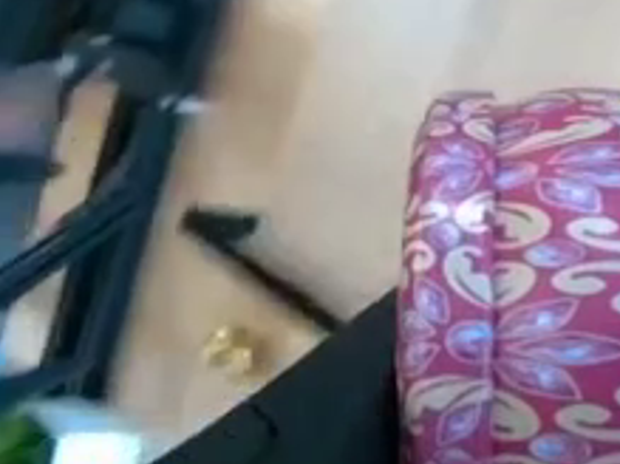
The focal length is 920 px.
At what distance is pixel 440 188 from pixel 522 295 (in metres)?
0.013

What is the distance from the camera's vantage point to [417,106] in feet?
1.049

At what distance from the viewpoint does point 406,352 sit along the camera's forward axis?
78 mm

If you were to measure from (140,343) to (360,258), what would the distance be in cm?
44.0

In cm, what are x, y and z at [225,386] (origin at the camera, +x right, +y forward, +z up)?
(-5.3, 65.3, -10.3)

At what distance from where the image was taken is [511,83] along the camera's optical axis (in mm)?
287

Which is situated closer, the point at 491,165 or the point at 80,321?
the point at 491,165

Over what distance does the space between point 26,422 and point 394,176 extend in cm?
43.8

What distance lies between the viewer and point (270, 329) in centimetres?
61.8

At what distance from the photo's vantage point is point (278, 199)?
37.8 centimetres

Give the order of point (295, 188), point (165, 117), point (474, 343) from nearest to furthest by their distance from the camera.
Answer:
point (474, 343) < point (295, 188) < point (165, 117)

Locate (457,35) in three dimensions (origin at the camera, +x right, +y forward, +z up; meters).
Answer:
(0.050, 0.307, 0.067)

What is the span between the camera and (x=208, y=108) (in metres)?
0.705

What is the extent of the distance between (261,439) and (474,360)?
0.017 meters

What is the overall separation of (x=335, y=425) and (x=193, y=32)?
25.97 inches

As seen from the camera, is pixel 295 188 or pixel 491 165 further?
pixel 295 188

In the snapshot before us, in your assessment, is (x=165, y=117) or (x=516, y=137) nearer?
(x=516, y=137)

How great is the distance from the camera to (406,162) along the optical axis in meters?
0.322

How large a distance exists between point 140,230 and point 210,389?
147 mm

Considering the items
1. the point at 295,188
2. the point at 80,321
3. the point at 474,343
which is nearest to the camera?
the point at 474,343

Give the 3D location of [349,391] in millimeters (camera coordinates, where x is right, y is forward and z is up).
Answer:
(4, 79, -13)

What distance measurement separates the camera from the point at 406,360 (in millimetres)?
78

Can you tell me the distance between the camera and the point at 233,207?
66.8 centimetres
